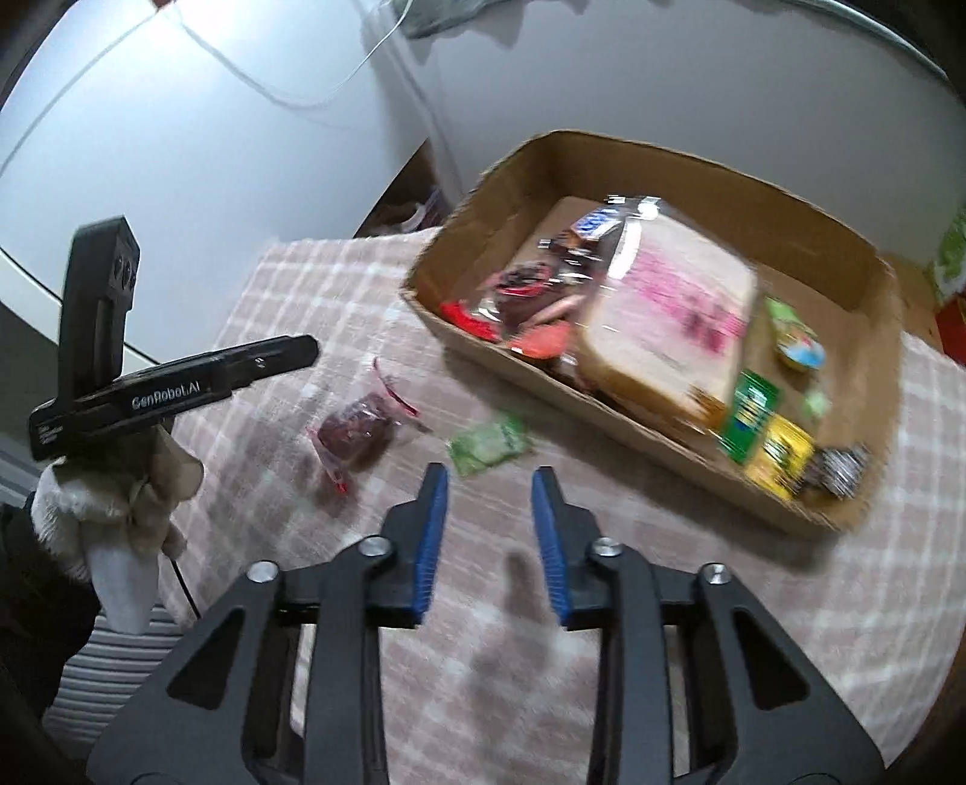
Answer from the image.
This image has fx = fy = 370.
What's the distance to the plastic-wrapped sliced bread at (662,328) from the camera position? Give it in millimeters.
Its depth is about 155 mm.
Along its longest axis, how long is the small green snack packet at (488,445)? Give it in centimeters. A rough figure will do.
That's around 4 cm.
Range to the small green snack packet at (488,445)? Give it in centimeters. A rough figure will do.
Estimated at 21 cm.
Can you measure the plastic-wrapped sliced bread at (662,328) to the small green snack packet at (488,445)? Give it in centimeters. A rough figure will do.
My estimate is 11 cm.
